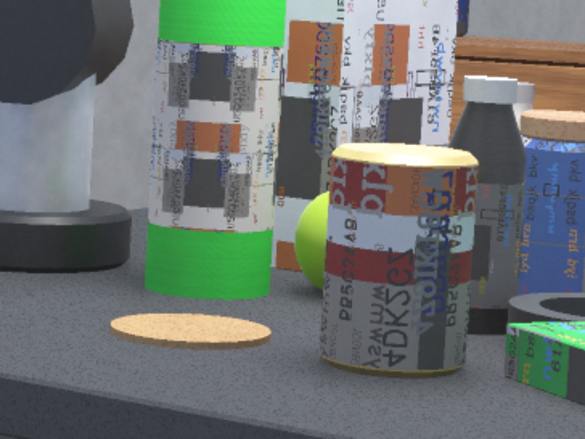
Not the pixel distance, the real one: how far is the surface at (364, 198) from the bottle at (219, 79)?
around 22.8 centimeters
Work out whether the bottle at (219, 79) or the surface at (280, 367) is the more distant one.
the bottle at (219, 79)
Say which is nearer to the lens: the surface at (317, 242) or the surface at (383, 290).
the surface at (383, 290)
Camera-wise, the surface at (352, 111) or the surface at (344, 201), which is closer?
the surface at (344, 201)
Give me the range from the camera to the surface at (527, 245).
around 129.2 centimeters
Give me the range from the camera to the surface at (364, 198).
around 106.0 centimeters
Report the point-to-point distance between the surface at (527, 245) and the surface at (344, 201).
around 25.3 centimeters
